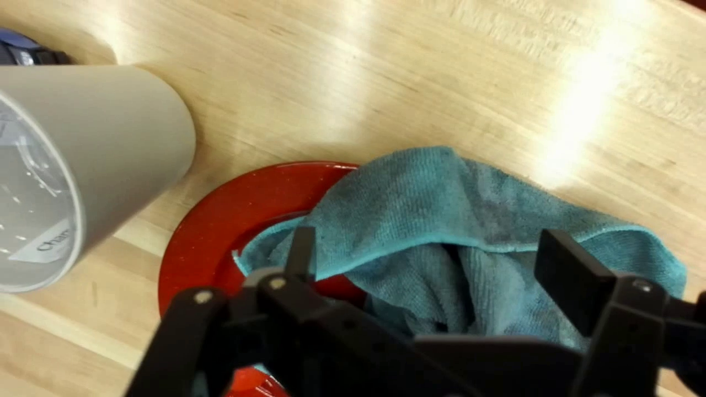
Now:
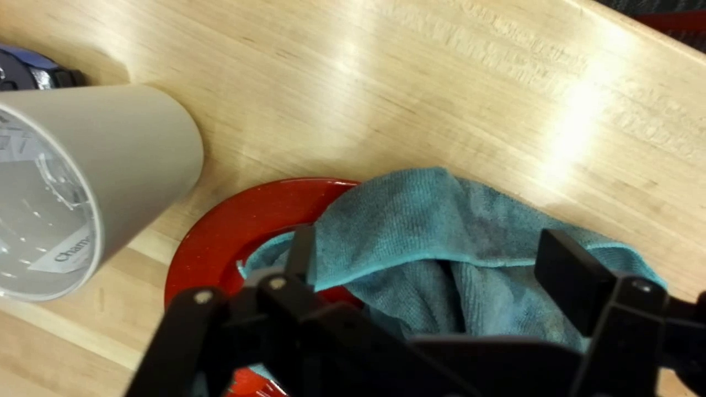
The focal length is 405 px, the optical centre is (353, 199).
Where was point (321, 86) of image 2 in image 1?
[318, 64]
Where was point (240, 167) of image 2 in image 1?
[235, 152]
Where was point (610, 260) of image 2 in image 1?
[625, 245]
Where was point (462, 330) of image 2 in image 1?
[471, 317]
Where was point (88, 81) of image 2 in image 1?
[72, 62]
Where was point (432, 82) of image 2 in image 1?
[436, 58]
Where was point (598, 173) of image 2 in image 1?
[612, 153]
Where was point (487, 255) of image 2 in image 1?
[496, 239]
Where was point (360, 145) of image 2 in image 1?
[360, 127]
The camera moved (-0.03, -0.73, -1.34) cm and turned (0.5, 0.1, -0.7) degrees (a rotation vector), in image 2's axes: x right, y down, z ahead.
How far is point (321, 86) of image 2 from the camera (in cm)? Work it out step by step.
Match in image 1: (318, 64)
Lens distortion: small
With the camera's turn undone = (318, 64) rotated by (-0.5, -0.1, 0.7) degrees = (319, 67)
Parallax in y = 67 - 86 = -19 px
Pixels from centre = 67 - 199 = -132 px
Depth = (focal length * move down - pixels from centre * move ahead) / parallax = (405 * (-0.73) - (-132) * (-1.34)) / (-19) = (-295.65 - 176.88) / (-19) = -472.53 / (-19) = 24.9 cm
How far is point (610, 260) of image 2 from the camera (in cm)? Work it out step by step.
Match in image 1: (625, 245)
Lens distortion: small
With the camera's turn undone = (625, 245) rotated by (-0.5, -0.1, 0.7) degrees = (624, 252)
Parallax in x = 624 - 610 = 14 px
Pixels from centre = 624 - 353 = 271 px
Depth = (focal length * move right - pixels from centre * move ahead) / parallax = (405 * (-0.03) - 271 * (-1.34)) / 14 = (-12.15 - (-363.14)) / 14 = 350.99 / 14 = 25.1 cm
